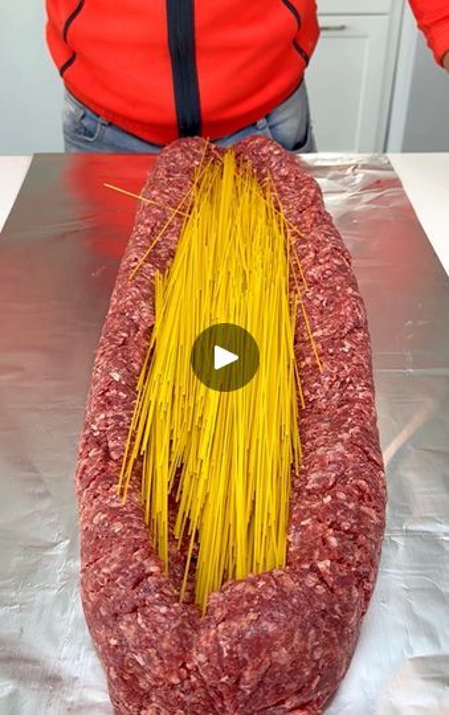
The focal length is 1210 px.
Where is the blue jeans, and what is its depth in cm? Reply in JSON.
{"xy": [127, 143], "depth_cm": 178.1}
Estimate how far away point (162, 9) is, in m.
1.56
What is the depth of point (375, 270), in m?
1.58
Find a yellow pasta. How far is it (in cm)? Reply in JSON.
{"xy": [213, 424], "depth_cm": 116.3}
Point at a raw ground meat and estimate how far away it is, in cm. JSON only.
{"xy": [327, 499], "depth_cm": 111.0}
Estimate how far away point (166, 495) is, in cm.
112.8
